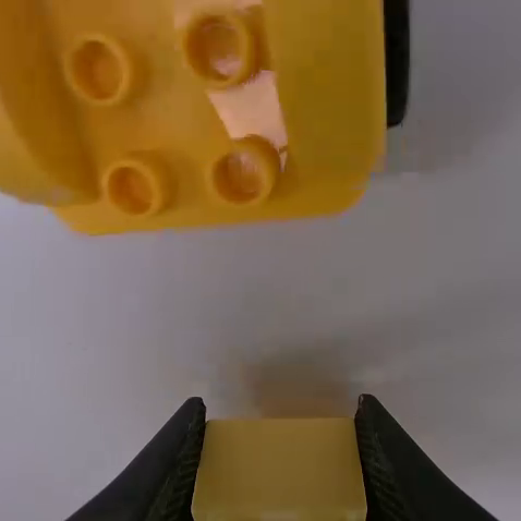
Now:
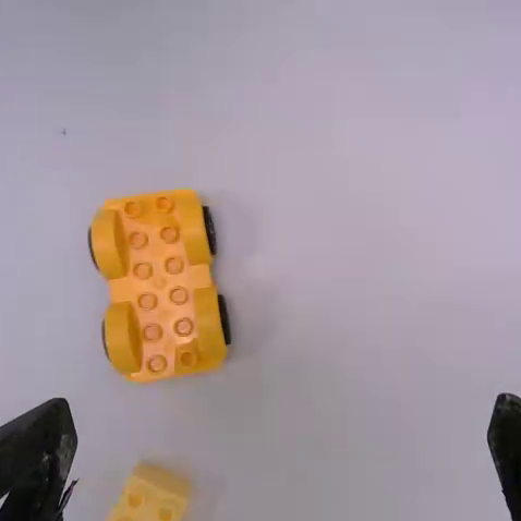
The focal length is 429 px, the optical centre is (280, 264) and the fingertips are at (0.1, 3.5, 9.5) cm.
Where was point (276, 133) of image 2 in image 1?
out of view
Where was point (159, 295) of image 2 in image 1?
out of view
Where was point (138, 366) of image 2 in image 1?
[84, 190]
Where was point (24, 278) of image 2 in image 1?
out of view
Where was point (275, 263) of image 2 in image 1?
out of view
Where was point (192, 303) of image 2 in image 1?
out of view
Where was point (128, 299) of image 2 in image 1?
out of view
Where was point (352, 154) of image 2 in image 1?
out of view
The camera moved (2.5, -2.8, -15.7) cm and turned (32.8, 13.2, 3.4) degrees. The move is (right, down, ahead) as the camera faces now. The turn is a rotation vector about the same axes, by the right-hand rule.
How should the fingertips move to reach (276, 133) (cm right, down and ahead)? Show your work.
Same point in image 1: out of view, so can't triangulate
Depth by eye ≈ 24.9 cm
Right of the camera = (x − centre x) × depth / focal length = (276 − 280) × 24.9 / 429 = -0.2 cm
Down from the camera = (y − centre y) × depth / focal length = (133 − 264) × 24.9 / 429 = -7.6 cm
Offset = (right, down, depth) − fingertips = (-0.2, -7.6, 24.9) − (0.1, 3.5, 9.5) = (-0.3, -11.1, 15.4) cm
Between the fingers? no
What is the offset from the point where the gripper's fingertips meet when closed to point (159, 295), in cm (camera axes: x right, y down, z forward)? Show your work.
Same point in image 1: out of view, so can't triangulate
Depth by eye ≈ 21.4 cm
Right of the camera = (x − centre x) × depth / focal length = (159 − 280) × 21.4 / 429 = -6.0 cm
Down from the camera = (y − centre y) × depth / focal length = (295 − 264) × 21.4 / 429 = 1.5 cm
Offset = (right, down, depth) − fingertips = (-6.0, 1.5, 21.4) − (0.1, 3.5, 9.5) = (-6.1, -2.0, 11.9) cm
Between the fingers? no
